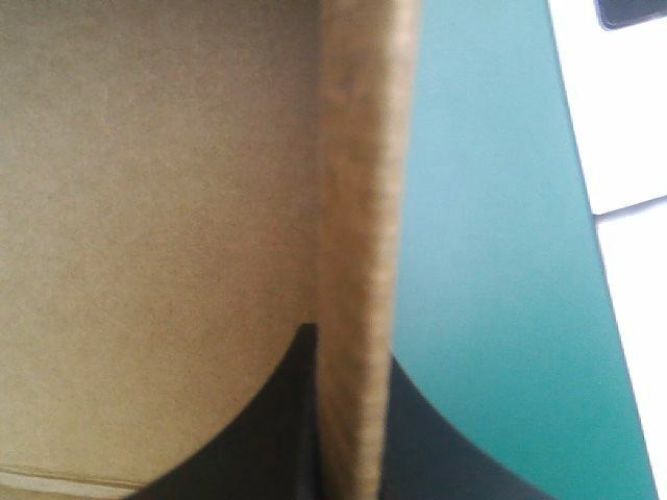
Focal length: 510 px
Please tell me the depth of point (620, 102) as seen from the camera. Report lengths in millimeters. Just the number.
239
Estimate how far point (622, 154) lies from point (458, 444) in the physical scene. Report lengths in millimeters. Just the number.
213
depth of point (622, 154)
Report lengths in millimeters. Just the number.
240
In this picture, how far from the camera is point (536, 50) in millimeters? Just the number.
222
